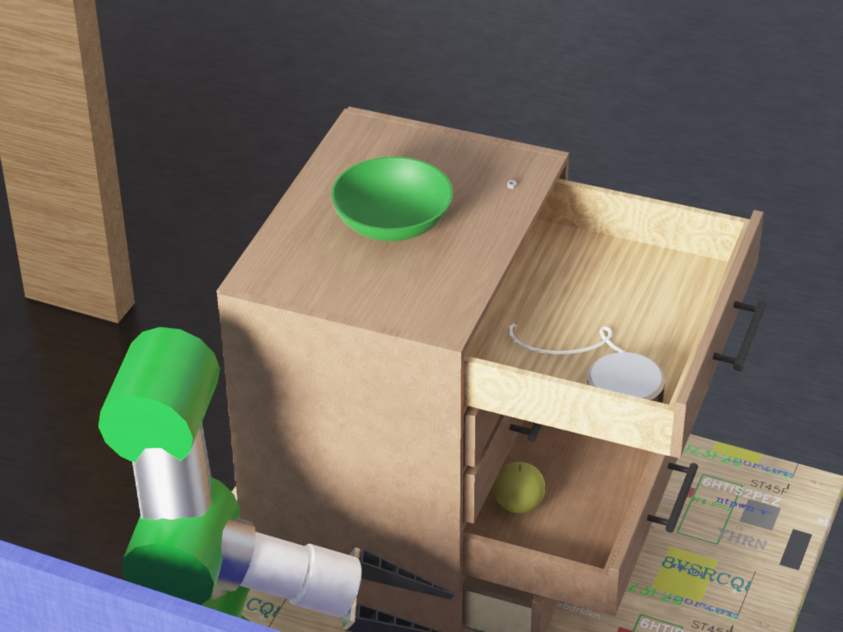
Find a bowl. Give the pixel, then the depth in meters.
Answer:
(392, 197), 2.365 meters

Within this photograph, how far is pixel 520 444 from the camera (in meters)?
2.582

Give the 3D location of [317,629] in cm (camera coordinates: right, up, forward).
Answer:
(-12.8, -38.6, 248.9)

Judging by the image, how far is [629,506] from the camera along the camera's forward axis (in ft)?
8.194

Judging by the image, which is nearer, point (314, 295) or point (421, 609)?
point (314, 295)

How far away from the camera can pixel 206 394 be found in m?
2.157

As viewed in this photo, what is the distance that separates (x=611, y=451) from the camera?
2572mm

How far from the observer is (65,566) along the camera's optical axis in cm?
201.9

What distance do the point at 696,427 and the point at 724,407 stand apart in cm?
7.9

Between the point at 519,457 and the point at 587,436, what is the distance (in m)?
0.096

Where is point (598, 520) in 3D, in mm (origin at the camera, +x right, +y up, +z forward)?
(216, -251, 2480)

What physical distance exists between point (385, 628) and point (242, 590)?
0.211 meters

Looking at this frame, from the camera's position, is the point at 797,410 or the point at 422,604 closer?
the point at 422,604

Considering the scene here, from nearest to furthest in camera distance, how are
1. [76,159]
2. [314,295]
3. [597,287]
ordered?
[314,295], [597,287], [76,159]

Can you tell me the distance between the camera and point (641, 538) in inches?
95.44

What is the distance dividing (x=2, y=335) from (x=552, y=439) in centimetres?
171.6

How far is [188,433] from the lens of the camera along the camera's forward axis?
2.112 metres

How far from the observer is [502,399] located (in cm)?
221.2
